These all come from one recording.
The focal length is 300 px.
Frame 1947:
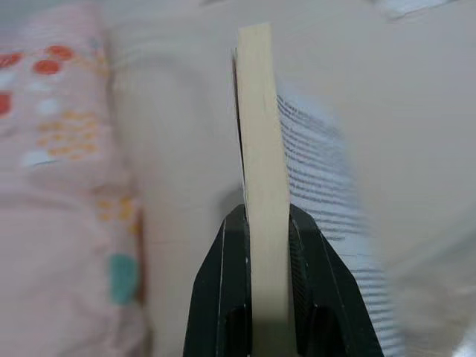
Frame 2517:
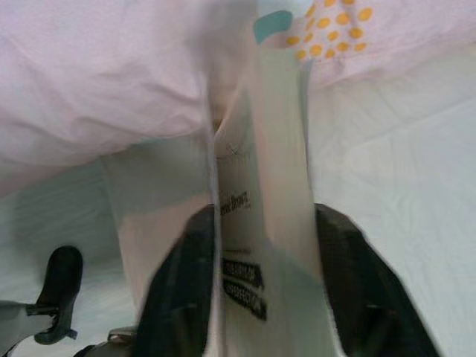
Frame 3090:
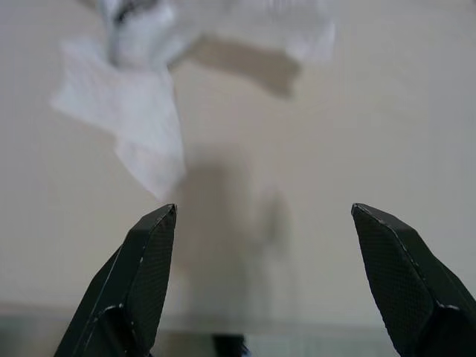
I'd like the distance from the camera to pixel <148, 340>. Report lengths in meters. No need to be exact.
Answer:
Around 0.07 m
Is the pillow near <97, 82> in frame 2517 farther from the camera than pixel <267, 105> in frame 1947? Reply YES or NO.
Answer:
YES
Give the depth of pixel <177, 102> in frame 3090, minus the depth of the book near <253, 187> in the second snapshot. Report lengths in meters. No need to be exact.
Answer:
0.19 m
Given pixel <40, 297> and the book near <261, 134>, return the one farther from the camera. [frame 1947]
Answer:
Pixel <40, 297>
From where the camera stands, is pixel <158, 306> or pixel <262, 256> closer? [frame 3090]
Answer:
Pixel <158, 306>
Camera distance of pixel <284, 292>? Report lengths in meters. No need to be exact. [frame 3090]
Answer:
Around 0.26 m
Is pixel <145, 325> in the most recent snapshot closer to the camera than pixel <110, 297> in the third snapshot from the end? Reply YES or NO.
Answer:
YES
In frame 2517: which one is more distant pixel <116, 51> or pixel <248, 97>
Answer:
Pixel <116, 51>
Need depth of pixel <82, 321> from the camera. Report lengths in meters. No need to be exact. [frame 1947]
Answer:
Around 0.20 m
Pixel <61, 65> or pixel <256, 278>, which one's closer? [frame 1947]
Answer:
Pixel <256, 278>
